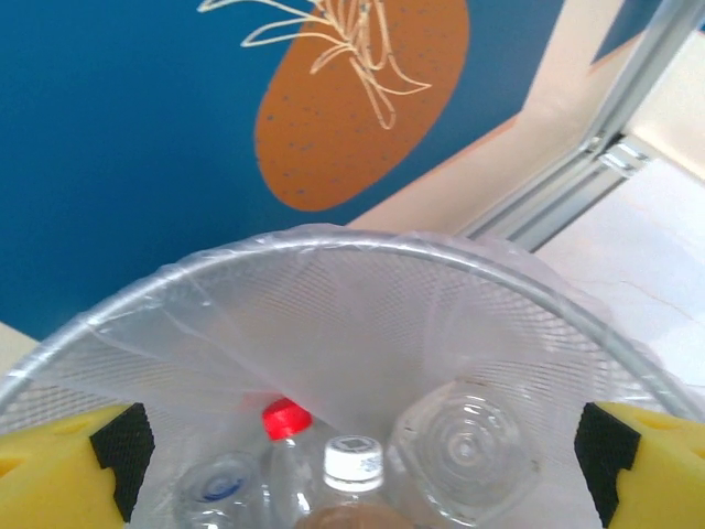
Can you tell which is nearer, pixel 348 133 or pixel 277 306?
pixel 277 306

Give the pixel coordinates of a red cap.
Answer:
(286, 419)

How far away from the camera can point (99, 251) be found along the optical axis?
0.21m

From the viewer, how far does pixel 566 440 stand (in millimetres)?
165

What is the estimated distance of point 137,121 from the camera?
0.17 m

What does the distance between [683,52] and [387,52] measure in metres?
0.46

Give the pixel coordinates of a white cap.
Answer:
(354, 461)

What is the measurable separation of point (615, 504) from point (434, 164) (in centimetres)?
31.8

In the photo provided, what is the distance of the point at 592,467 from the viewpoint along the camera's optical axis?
8.8 centimetres

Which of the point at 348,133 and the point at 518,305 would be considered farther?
the point at 348,133

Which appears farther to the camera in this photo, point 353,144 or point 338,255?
point 353,144

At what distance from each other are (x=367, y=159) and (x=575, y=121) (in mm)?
377

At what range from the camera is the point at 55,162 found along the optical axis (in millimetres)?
164

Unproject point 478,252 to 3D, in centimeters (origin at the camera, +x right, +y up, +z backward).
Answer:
(4.6, 0.4, -15.8)

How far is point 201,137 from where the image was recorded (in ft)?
0.65

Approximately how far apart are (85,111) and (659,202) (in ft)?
1.93

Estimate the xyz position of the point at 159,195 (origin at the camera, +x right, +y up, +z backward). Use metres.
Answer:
(-0.093, 0.033, -0.207)

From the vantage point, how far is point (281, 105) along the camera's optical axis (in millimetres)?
216

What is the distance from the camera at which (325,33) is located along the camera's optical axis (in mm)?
202
